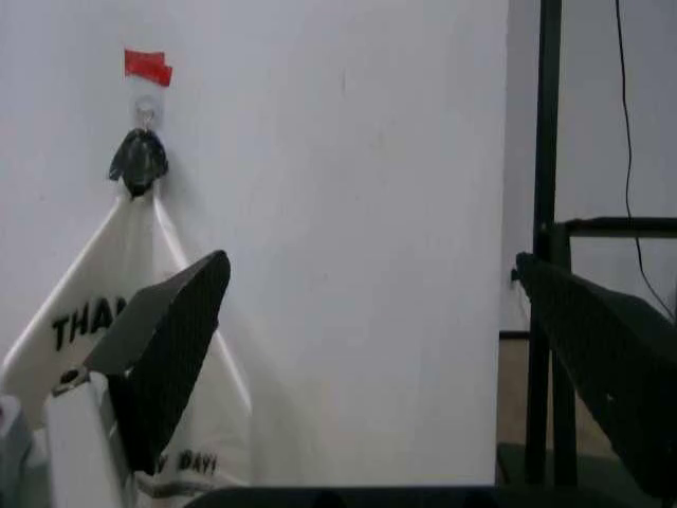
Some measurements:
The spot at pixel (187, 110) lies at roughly 0.450 m from the camera.
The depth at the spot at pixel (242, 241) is 0.461 m.
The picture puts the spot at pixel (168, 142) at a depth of 0.448 m.
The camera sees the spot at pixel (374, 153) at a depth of 0.482 m.
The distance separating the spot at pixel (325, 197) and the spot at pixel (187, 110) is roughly 0.201 m.
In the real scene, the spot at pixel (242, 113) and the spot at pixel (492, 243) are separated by 0.382 m, point to point.
